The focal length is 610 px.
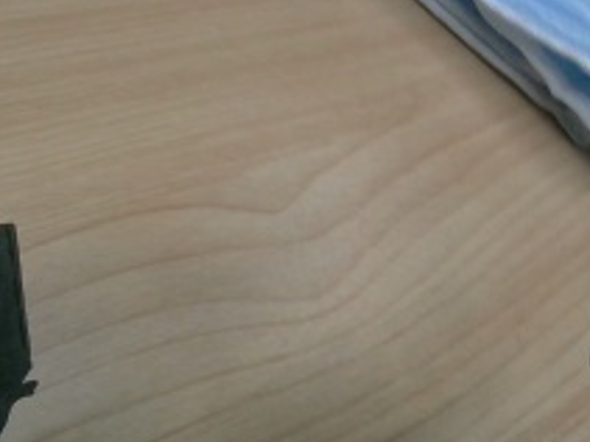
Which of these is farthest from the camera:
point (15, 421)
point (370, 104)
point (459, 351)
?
point (370, 104)

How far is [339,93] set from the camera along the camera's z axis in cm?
19.1

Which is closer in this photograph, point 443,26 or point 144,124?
point 144,124

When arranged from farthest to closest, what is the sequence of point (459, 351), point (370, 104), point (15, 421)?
point (370, 104)
point (459, 351)
point (15, 421)

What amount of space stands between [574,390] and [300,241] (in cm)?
7.5

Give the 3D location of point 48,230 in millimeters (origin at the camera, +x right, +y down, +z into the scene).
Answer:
(-58, 2, 139)

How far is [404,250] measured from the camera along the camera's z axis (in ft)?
0.530

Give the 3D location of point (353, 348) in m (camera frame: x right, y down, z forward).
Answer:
(0.013, 0.030, 0.141)

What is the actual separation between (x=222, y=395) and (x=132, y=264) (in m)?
0.037

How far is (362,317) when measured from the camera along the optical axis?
0.481ft

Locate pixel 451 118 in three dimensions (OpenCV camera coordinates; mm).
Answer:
(49, -32, 196)

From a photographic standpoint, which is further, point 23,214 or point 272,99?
point 272,99

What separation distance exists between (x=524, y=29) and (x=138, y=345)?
15.9 centimetres

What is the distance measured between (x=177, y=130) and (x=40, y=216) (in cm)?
4.5

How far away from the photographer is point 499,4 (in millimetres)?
214

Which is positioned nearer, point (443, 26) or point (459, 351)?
point (459, 351)

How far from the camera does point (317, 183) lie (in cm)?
16.8

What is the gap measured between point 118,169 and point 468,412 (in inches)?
4.05

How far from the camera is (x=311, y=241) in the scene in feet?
0.511

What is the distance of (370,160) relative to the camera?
6.97 inches

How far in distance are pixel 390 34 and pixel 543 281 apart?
0.326ft

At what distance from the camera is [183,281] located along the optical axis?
0.460 feet

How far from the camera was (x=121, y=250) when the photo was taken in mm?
141
